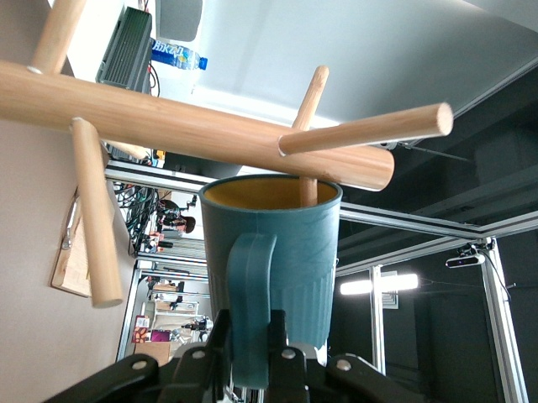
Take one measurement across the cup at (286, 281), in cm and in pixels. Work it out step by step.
True span ≈ 6.4 cm
Opposite edges: (209, 281), (333, 281)
Apparent span = 333 - 209 = 124 px
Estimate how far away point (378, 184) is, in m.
0.18
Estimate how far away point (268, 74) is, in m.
2.72
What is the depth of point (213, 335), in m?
0.13
